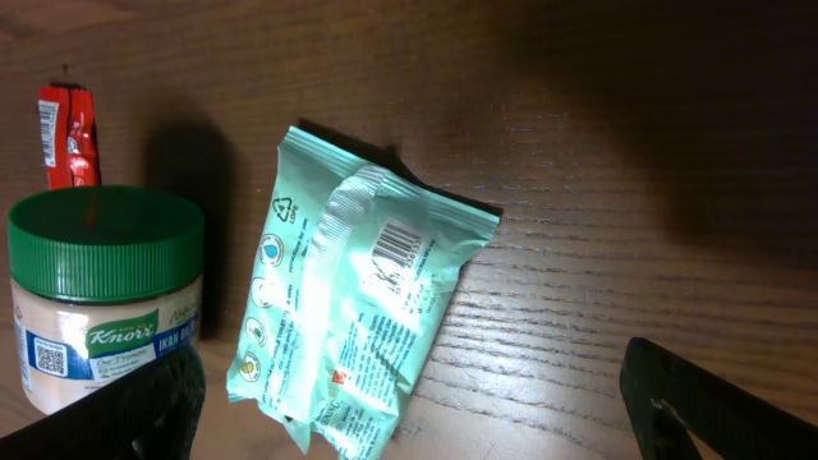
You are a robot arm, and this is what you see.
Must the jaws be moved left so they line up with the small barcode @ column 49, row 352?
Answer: Yes
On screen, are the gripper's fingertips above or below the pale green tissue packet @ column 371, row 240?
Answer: Below
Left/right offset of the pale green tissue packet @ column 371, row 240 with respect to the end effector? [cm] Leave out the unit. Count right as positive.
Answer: -1.2
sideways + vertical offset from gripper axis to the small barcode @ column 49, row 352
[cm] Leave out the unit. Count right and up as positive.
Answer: (-13.3, -3.5)
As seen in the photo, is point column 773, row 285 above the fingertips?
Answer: Yes
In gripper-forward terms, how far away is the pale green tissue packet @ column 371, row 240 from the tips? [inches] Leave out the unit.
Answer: 2.1
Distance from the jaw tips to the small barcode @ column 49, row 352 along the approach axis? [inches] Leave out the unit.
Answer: 1.9
